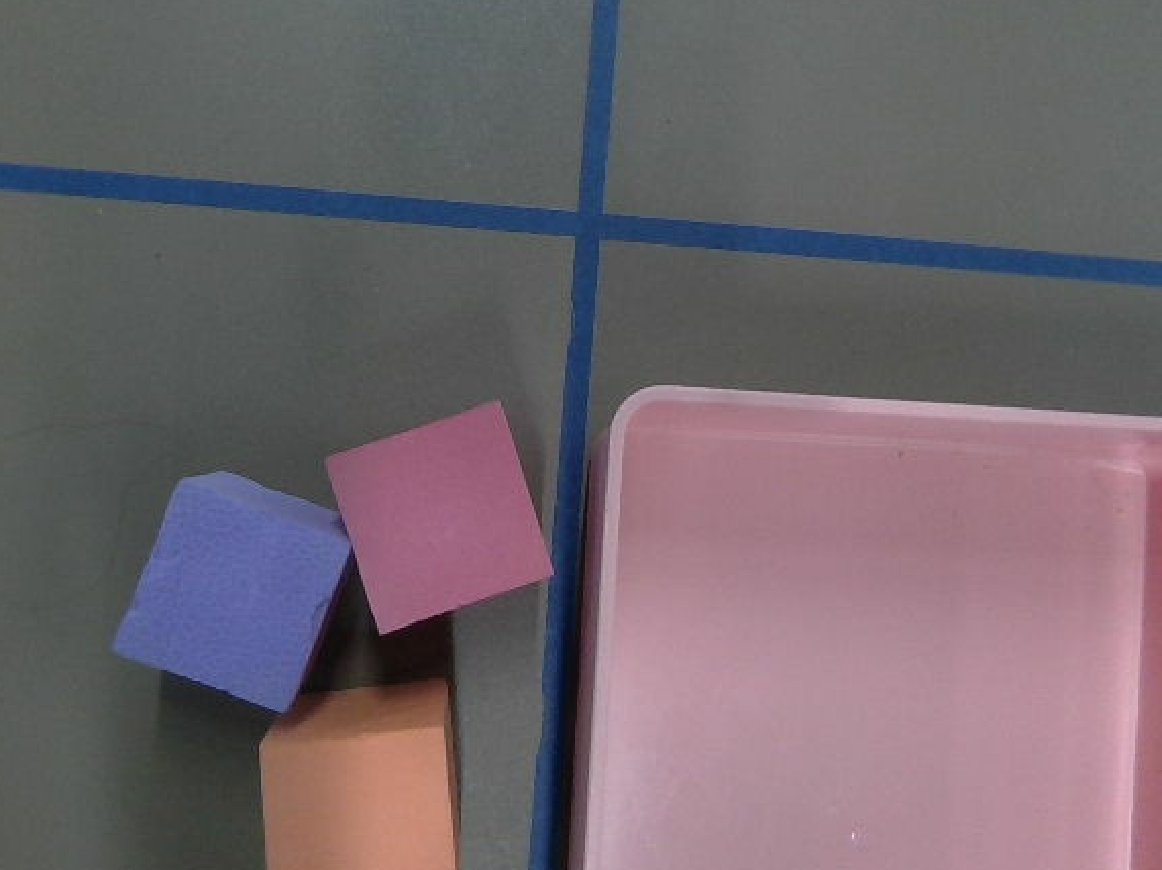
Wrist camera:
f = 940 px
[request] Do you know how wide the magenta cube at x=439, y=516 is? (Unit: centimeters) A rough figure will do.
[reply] 6 cm
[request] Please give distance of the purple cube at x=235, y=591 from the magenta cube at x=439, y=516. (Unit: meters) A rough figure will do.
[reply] 0.07 m
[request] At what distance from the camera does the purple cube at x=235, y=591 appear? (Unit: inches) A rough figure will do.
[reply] 12 in
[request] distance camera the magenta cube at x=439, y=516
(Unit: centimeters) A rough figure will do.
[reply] 29 cm
